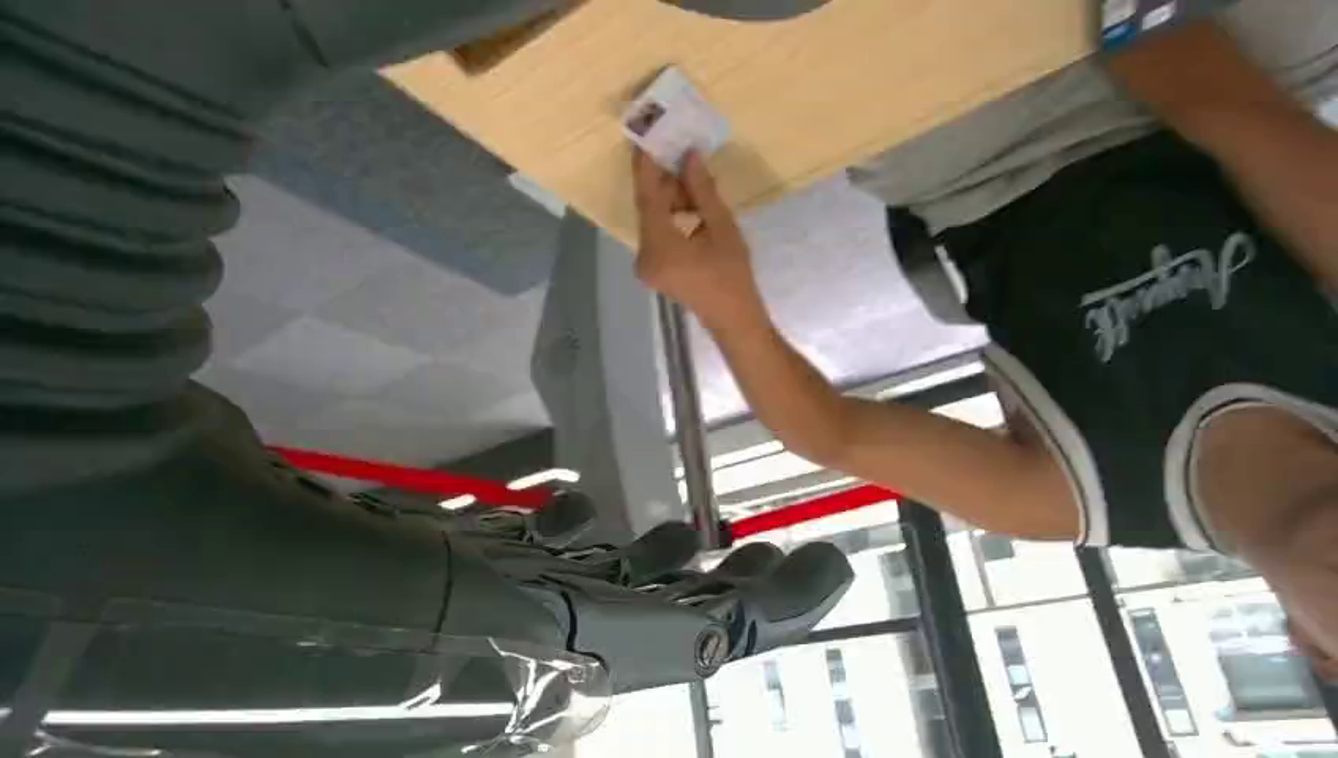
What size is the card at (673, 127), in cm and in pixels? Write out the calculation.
Physical size ~ 5.3 cm
Edges: (649, 152), (703, 98)
Size in the image = sqrt((703 - 649)**2 + (152 - 98)**2) = 76 px
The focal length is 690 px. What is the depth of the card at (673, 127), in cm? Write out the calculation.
Distance = focal length * physical size / size in the image = 690 * 5.3 / 76 = 48.1 cm
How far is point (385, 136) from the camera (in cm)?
153.5
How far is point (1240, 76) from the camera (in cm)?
52.5
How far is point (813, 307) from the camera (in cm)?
264.8
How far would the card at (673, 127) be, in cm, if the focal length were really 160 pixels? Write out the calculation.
Distance = focal length * physical size / size in the image = 160 * 5.3 / 76 = 11.2 cm
